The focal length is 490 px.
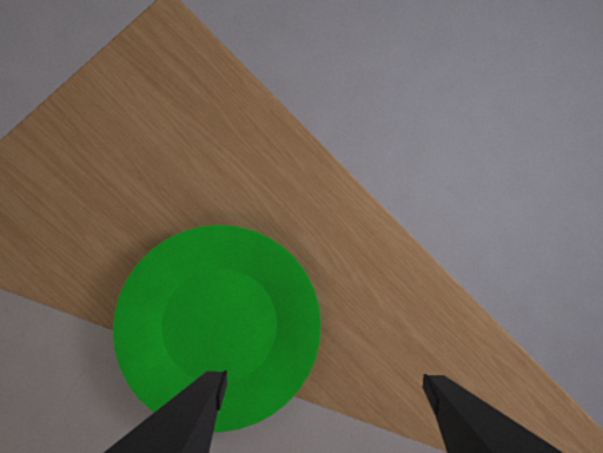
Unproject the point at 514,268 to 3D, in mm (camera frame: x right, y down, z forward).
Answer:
(503, 99, 1167)

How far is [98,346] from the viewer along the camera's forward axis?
0.444 meters

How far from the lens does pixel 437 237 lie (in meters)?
1.148

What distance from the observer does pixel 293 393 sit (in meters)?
0.448

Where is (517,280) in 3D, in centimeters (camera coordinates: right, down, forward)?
(51.1, 12.7, 116.7)

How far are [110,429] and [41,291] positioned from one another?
0.453 ft

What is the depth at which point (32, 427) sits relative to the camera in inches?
17.14

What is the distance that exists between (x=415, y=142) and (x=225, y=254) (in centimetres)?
80.6

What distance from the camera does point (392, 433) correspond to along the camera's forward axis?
0.473 m

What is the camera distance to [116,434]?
44.3 cm

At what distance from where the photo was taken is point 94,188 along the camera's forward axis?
0.451 metres

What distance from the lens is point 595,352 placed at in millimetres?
1183

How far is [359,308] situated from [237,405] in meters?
0.144

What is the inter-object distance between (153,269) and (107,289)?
4.9 cm

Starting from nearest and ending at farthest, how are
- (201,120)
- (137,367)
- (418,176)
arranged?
(137,367), (201,120), (418,176)

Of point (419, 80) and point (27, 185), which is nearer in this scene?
point (27, 185)

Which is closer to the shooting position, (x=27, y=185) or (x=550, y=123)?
(x=27, y=185)

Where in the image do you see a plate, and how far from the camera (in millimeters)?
(218, 322), 454 millimeters
